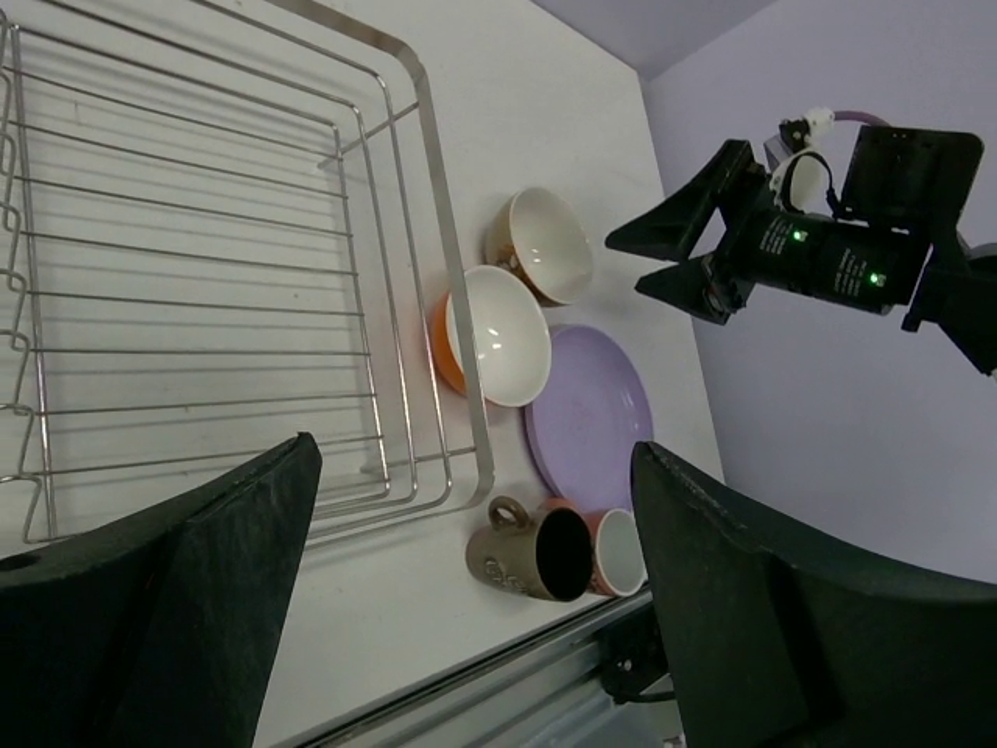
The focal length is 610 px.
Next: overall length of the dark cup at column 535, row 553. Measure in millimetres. 94 millimetres
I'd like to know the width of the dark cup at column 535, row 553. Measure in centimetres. 6.0 centimetres
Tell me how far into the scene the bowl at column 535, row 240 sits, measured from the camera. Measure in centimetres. 60.8 centimetres
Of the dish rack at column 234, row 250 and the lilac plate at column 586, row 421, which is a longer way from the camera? The lilac plate
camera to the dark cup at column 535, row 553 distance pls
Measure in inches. 16.6 inches
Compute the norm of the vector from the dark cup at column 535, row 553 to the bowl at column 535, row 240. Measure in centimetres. 31.8 centimetres
